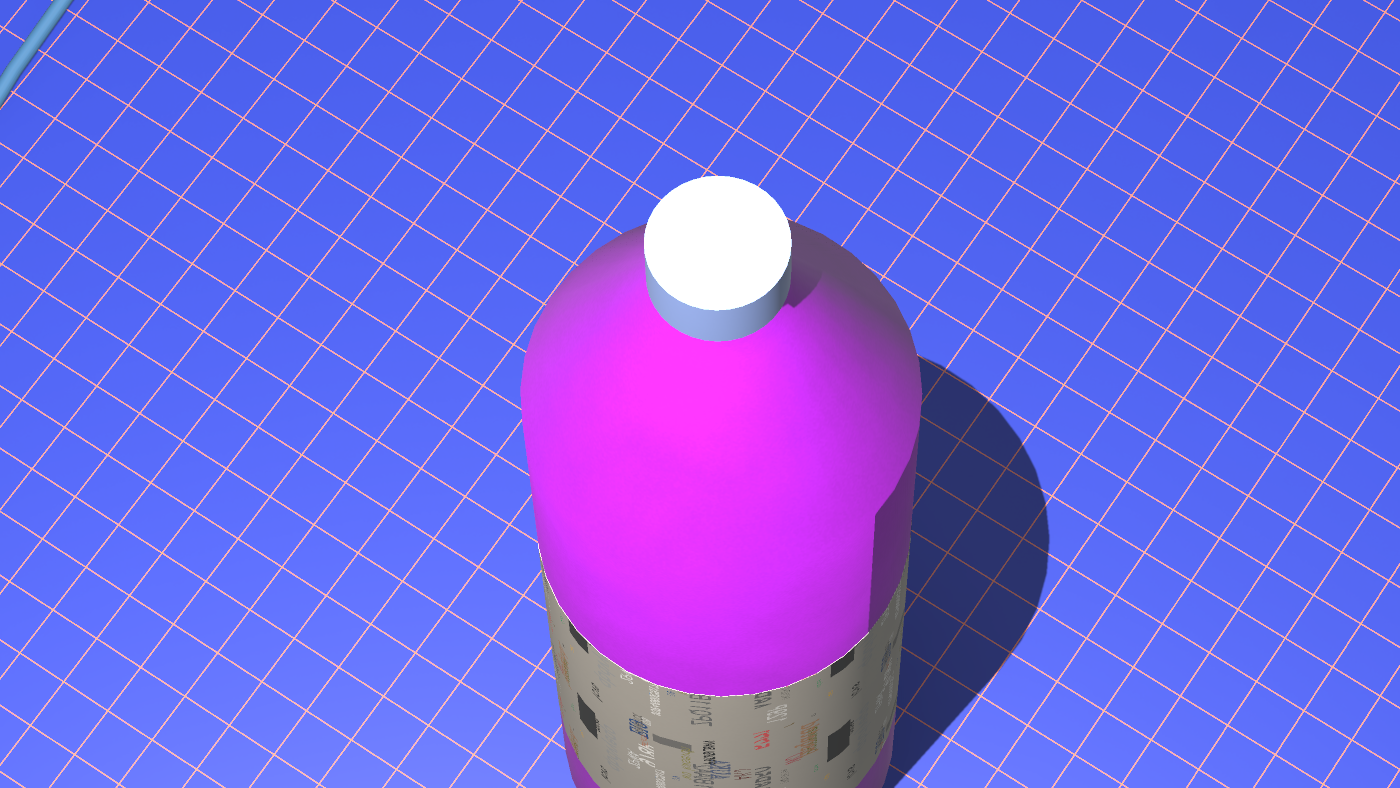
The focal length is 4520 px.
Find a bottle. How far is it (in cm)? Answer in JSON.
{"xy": [723, 500], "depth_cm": 95.7}
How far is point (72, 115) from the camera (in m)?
1.275
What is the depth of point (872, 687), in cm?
109.3
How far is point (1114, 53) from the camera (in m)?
1.279
